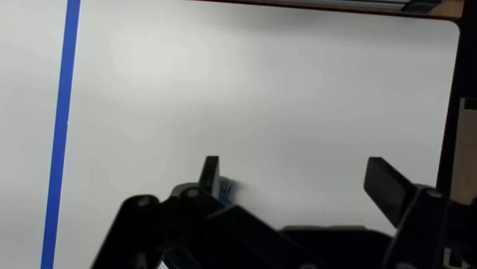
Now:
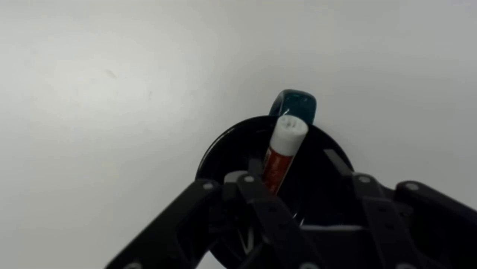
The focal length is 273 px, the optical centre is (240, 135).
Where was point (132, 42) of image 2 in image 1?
[145, 126]
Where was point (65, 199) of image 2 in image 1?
[112, 211]
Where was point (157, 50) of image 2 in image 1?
[159, 132]
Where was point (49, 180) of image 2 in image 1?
[104, 200]
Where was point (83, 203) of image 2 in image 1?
hidden
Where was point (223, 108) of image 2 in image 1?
[194, 171]
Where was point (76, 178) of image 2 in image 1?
[116, 201]
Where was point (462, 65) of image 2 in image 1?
[357, 155]
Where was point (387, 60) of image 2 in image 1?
[302, 148]
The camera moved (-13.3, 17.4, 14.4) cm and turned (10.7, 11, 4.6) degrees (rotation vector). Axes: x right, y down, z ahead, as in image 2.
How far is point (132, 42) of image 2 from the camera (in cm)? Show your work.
Match in image 1: (145, 126)
Lens distortion: small
Without the rotation = (145, 126) rotated by (-10.7, -11, -4.6) degrees = (81, 190)
Parallax in y = 190 - 42 = 148 px
Pixels from centre = 190 - 135 = 55 px
Depth = (focal length · move down - pixels from centre · move ahead) / parallax = (273 · 17.4 - 55 · 14.4) / 148 = (4750.2 - 792) / 148 = 3958.2 / 148 = 26.7 cm
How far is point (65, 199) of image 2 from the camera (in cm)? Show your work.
Match in image 1: (112, 211)
Lens distortion: small
Without the rotation = (112, 211) rotated by (-10.7, -11, -4.6) degrees = (36, 299)
Parallax in y = 299 - 199 = 100 px
Pixels from centre = 299 - 135 = 164 px
Depth = (focal length · move down - pixels from centre · move ahead) / parallax = (273 · 17.4 - 164 · 14.4) / 100 = (4750.2 - 2361.6) / 100 = 2388.6 / 100 = 23.9 cm
